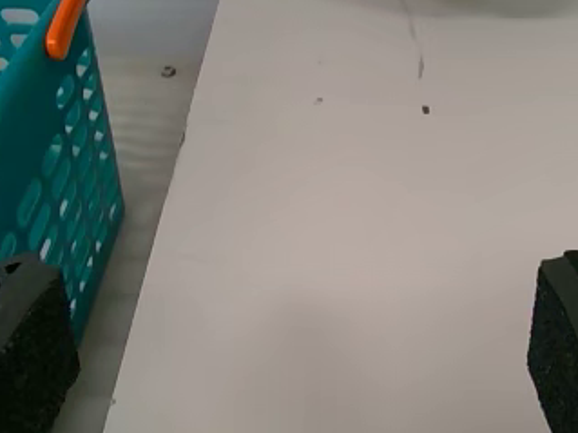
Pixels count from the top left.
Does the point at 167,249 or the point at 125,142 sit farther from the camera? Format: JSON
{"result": "point at 125,142"}
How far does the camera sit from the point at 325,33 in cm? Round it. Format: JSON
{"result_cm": 43}
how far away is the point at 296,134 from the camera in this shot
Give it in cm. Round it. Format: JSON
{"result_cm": 37}
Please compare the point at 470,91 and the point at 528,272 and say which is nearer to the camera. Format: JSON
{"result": "point at 528,272"}
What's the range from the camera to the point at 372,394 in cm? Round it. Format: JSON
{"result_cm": 28}
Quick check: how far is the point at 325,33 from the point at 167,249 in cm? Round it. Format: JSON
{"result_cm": 18}
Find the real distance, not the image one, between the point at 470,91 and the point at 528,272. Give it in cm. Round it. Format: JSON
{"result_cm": 12}
